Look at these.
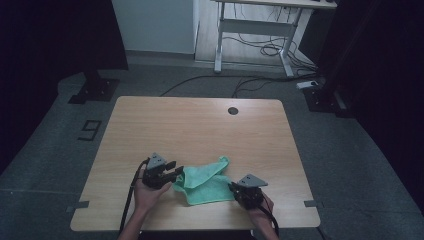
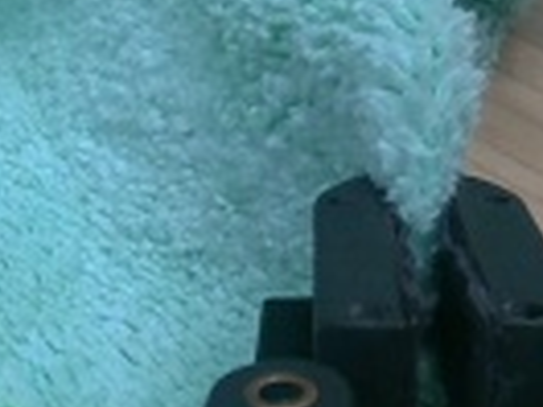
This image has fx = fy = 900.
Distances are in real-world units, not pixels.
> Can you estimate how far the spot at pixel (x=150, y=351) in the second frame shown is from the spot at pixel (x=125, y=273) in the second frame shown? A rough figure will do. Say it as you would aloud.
Thirteen millimetres
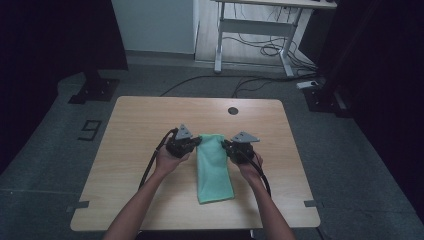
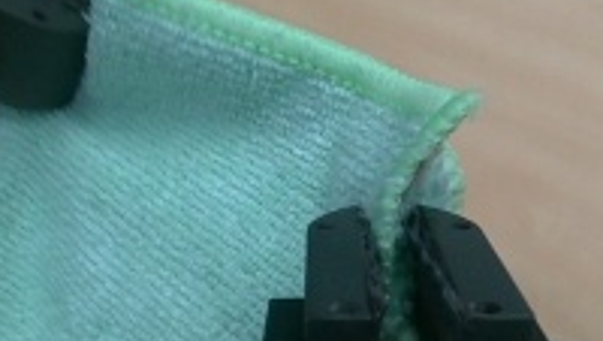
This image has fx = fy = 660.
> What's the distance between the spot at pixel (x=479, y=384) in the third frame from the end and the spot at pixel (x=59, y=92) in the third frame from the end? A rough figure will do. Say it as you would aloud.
Eighty-one millimetres
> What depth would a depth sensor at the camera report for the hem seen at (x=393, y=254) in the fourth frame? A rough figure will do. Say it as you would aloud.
Ninety-four millimetres
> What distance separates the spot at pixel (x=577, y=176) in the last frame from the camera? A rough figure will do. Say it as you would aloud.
Two hundred fifty-five millimetres
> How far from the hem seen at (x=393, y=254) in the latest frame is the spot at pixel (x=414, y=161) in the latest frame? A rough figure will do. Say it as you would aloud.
Fourteen millimetres
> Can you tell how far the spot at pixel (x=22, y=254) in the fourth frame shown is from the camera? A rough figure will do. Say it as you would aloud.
One hundred thirty-one millimetres
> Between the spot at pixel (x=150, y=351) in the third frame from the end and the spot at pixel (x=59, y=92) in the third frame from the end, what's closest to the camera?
The spot at pixel (x=150, y=351) in the third frame from the end
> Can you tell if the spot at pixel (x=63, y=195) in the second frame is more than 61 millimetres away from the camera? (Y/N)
Y
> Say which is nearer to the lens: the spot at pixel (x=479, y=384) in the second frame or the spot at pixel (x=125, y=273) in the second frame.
The spot at pixel (x=479, y=384) in the second frame
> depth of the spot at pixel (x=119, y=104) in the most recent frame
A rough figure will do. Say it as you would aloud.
One hundred twenty-six millimetres
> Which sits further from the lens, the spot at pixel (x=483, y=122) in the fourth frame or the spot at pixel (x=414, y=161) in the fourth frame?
The spot at pixel (x=483, y=122) in the fourth frame
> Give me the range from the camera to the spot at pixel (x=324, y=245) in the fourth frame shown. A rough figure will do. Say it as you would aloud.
Eighty-eight millimetres
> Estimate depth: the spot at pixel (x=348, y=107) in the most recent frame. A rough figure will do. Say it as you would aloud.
One hundred four millimetres
